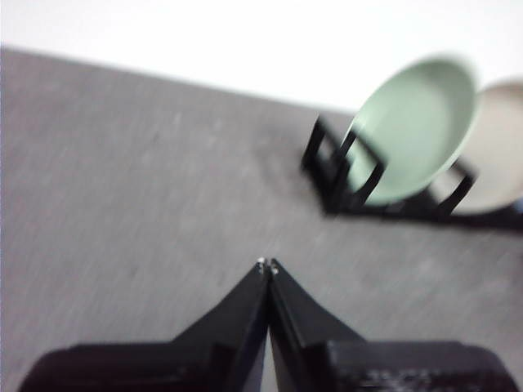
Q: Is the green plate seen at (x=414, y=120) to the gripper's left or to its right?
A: right
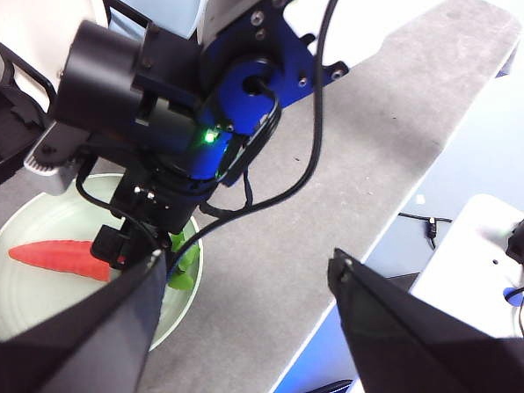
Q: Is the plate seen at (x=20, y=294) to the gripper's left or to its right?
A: left
